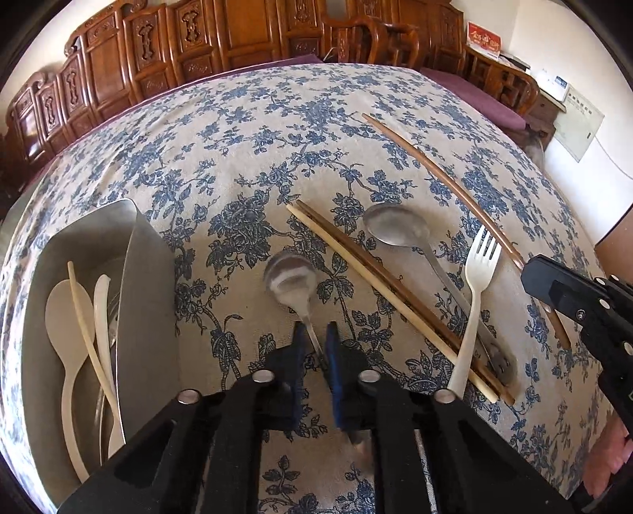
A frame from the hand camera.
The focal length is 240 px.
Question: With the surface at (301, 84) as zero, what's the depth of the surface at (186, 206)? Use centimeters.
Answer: -13.7 centimetres

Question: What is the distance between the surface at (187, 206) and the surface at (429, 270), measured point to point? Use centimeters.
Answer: 19.2 centimetres

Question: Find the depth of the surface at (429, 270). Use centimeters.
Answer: 15.0 centimetres

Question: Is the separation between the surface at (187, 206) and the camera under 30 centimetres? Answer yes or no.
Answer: yes

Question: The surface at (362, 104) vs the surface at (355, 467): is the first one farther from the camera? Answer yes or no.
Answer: yes

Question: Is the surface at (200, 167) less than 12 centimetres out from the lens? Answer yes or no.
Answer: no

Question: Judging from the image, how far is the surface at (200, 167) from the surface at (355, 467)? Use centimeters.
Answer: 26.6 centimetres

